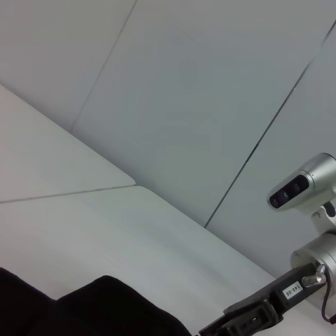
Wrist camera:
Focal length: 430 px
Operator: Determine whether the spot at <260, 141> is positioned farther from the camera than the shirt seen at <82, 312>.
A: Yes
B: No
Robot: A: Yes
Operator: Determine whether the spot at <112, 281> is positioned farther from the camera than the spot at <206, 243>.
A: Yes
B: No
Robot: B: No
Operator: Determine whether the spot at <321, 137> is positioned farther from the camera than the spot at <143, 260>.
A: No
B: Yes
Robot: B: Yes
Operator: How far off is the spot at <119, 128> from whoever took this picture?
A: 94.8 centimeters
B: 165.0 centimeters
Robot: A: 94.8 centimeters
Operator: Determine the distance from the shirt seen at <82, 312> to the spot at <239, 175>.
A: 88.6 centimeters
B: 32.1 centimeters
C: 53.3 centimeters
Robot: C: 53.3 centimeters
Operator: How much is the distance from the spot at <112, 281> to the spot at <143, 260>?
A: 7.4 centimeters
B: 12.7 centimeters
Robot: B: 12.7 centimeters
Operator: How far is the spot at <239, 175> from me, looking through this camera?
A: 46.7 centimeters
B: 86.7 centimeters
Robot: B: 86.7 centimeters
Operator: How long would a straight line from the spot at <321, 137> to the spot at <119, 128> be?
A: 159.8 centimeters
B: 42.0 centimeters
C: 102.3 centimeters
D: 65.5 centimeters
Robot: B: 42.0 centimeters
